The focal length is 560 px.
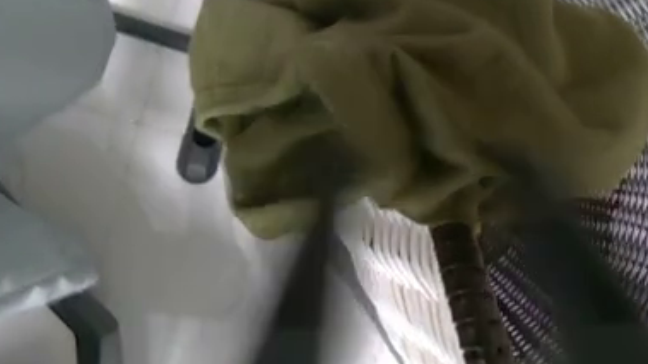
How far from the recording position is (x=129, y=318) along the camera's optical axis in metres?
0.643

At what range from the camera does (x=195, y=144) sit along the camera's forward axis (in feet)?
1.972

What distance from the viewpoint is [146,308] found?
64.6 cm

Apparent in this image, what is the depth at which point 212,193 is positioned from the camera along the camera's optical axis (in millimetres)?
637

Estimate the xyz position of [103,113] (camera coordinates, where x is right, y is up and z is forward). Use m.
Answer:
(-0.227, 0.072, 0.600)

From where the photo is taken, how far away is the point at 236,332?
0.671 m

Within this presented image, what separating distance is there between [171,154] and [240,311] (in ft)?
0.657

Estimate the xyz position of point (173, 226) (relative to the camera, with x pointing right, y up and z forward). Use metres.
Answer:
(-0.164, -0.049, 0.635)

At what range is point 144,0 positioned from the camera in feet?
1.928

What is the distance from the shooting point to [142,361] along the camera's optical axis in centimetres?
65.5

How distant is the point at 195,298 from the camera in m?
0.655

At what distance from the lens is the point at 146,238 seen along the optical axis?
0.632 m

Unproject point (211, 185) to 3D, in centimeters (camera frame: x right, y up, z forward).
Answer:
(-12.4, -0.3, 63.6)
